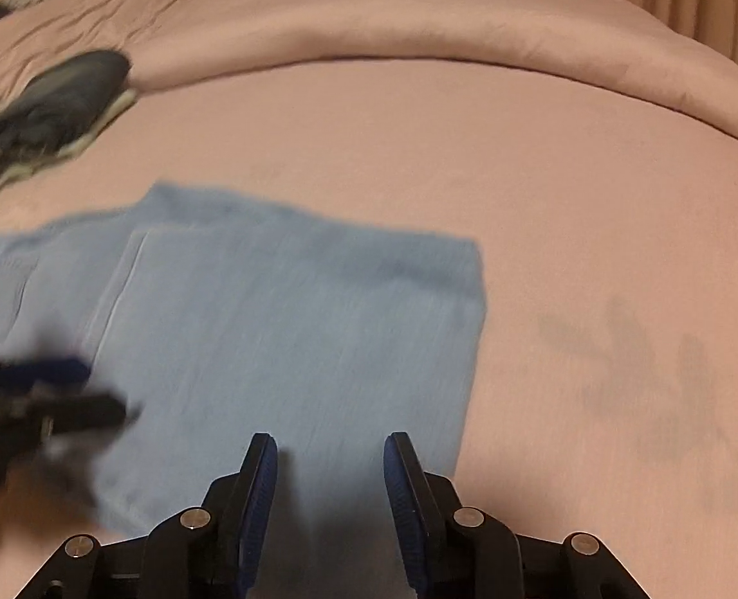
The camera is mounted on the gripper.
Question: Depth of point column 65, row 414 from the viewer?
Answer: 0.133m

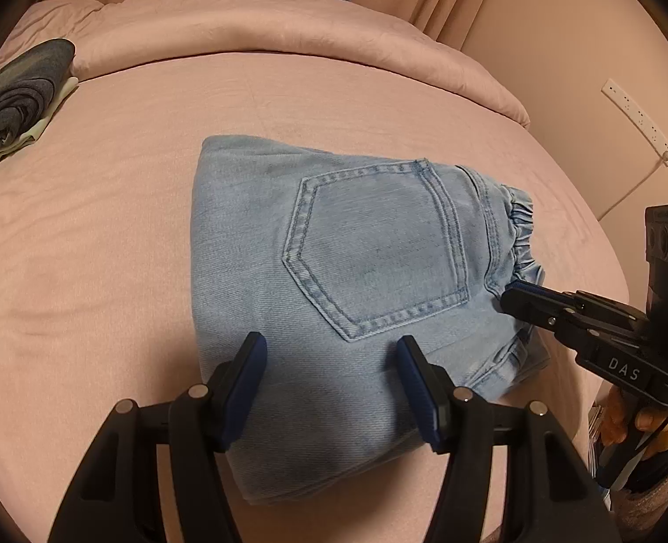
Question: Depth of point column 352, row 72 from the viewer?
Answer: 0.364m

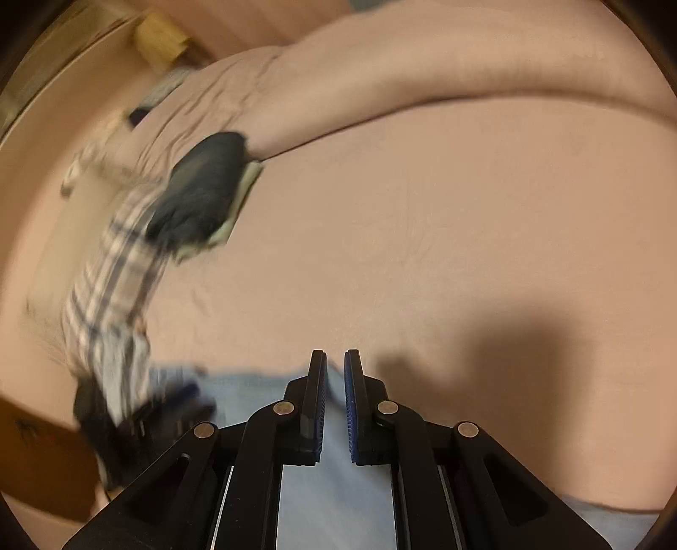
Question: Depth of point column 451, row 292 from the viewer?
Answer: 0.167m

